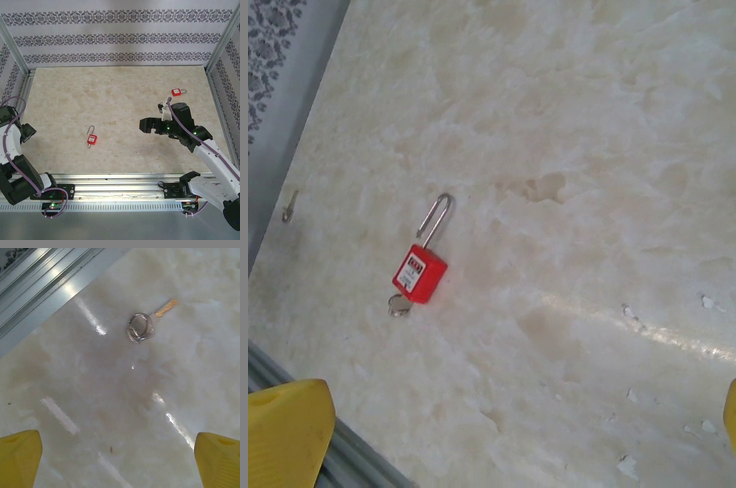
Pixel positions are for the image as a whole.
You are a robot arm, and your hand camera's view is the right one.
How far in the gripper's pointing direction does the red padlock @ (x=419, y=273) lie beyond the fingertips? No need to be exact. 26 cm
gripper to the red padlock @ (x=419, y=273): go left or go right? Left
